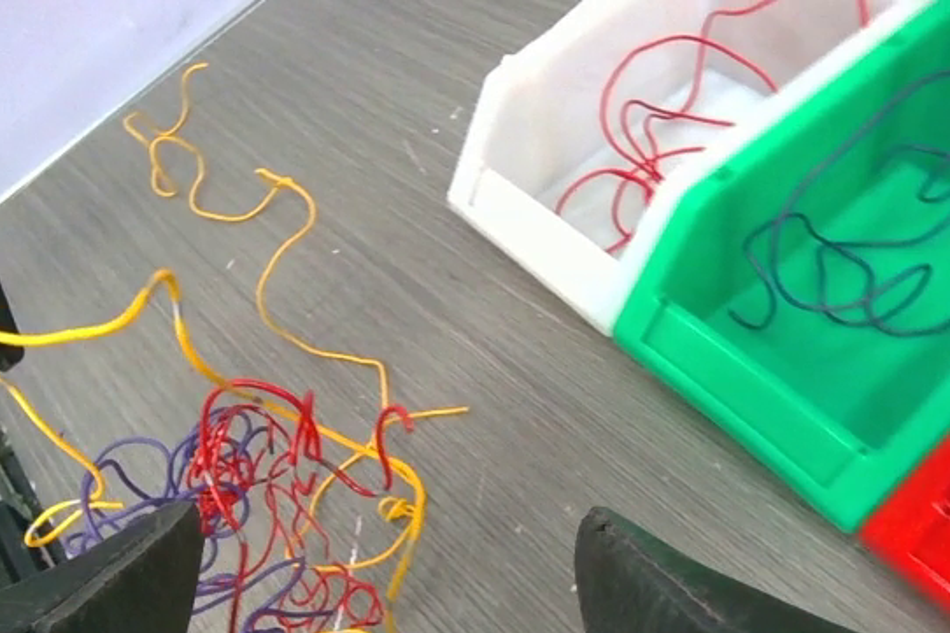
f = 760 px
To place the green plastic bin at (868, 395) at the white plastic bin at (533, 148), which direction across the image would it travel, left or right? left
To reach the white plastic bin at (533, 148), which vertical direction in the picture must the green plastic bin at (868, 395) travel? up
